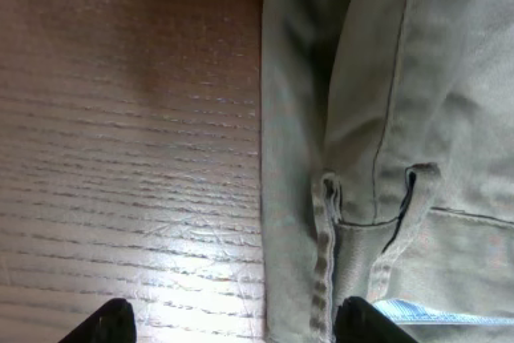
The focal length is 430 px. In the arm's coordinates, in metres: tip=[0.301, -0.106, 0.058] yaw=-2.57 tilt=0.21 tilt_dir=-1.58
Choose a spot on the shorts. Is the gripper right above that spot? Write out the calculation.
Shorts: pixel (500, 128)
Spot straight below the gripper: (212, 207)
Error right in the image ~ 0.102 m
Error up in the image ~ 0.032 m
Image right, in the arm's axes = (cos(yaw), sin(yaw)) = (cos(-2.57), sin(-2.57)) = (-0.841, -0.541)
Image up, in the arm's axes = (-sin(yaw), cos(yaw)) = (0.541, -0.841)
Move = error right * image right + error up * image up = 0.102 * (-0.841, -0.541) + 0.032 * (0.541, -0.841) = (-0.068, -0.082) m
Goal = tip + move = (0.301, -0.106) + (-0.068, -0.082) = (0.233, -0.188) m
Distance to move = sqrt((-0.068)**2 + (-0.082)**2) = 0.107 m
Lined up (within 0.02 m)? 0.107 >= 0.02, so no
